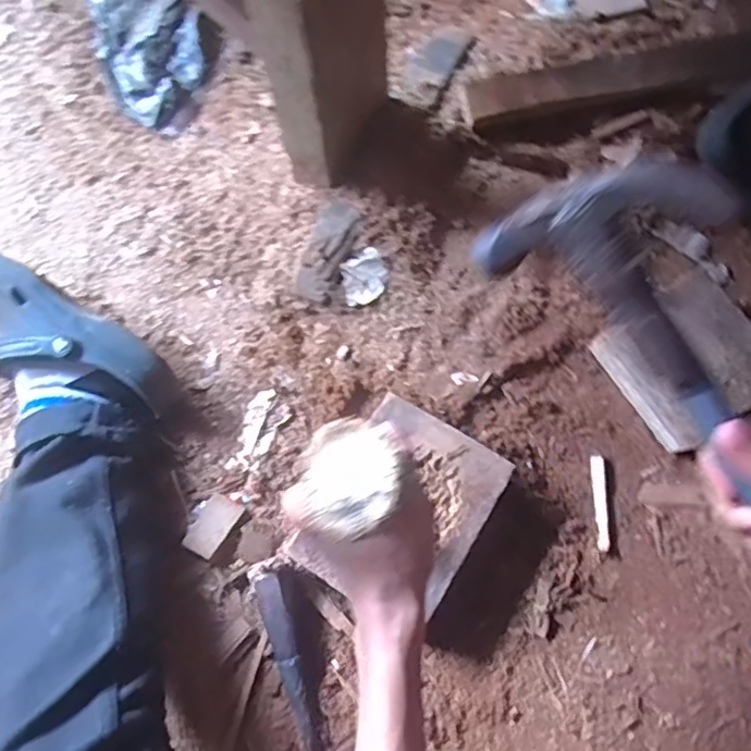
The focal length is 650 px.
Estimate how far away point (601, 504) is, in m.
0.627
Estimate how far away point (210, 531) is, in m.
0.632
